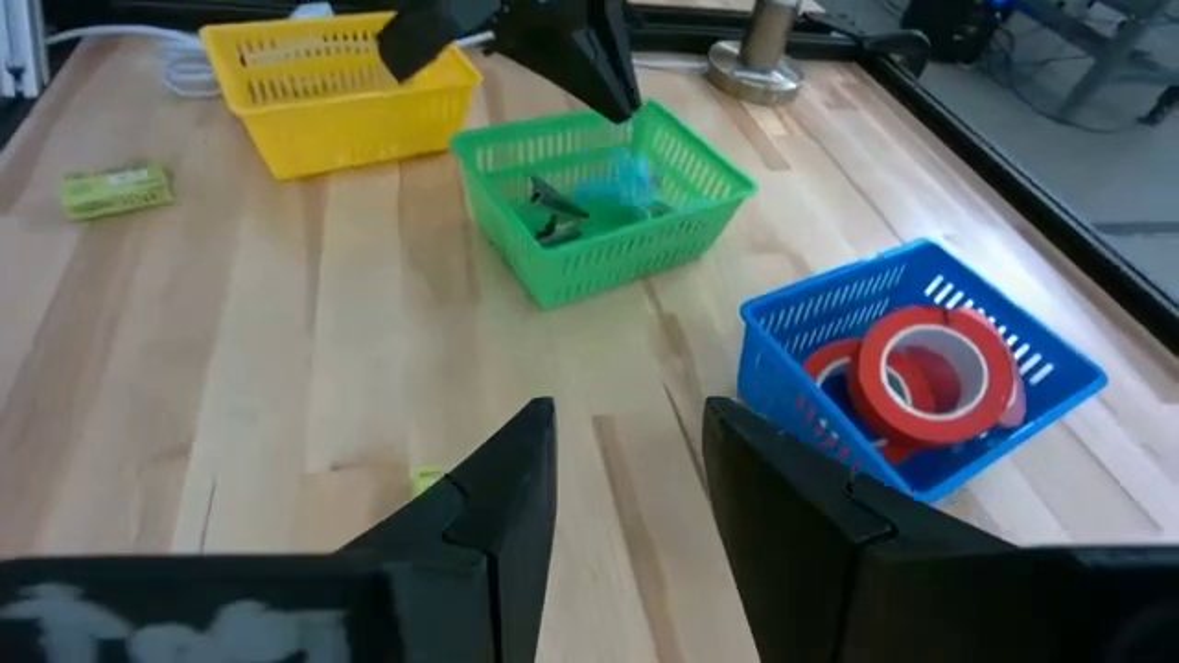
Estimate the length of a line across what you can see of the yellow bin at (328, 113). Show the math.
Physical size ≈ 15.0 cm
Opposite edges: (227, 103), (478, 84)
Size in pixels = √((478 - 227)² + (103 - 84)²) = 252 px
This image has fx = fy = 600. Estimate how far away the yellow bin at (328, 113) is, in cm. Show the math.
Depth = focal length × physical size / size in pixels = 600 × 15.0 / 252 = 35.7 cm
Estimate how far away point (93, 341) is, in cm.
28.6
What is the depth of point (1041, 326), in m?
0.306
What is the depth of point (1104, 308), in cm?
42.4
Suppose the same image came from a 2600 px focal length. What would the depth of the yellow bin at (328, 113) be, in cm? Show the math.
Depth = focal length × physical size / size in pixels = 2600 × 15.0 / 252 = 154.8 cm
